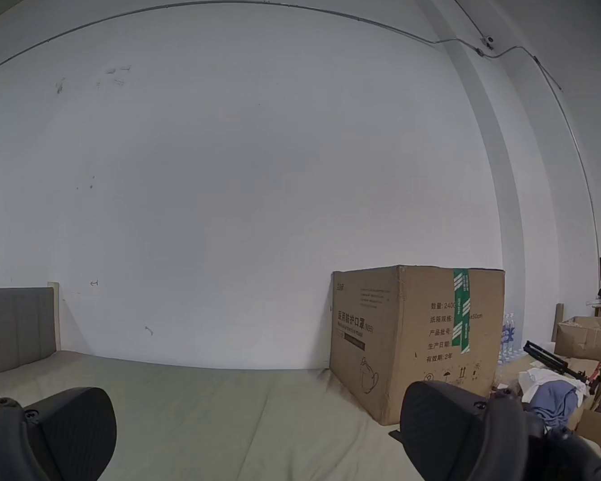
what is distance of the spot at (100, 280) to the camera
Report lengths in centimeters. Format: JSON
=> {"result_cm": 103.4}
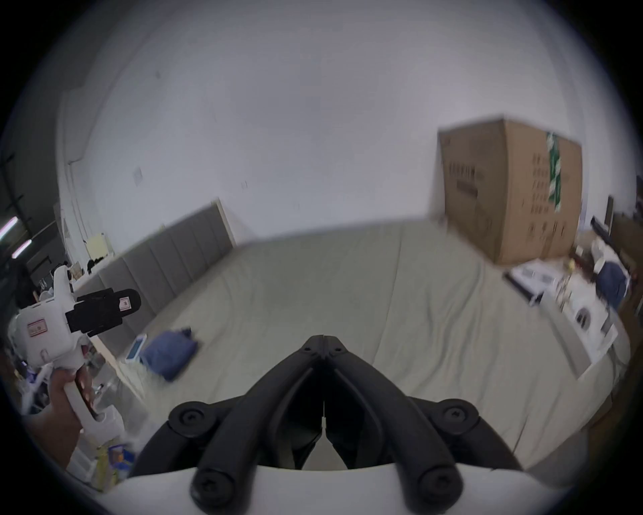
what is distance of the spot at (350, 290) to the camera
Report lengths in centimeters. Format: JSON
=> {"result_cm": 60.0}
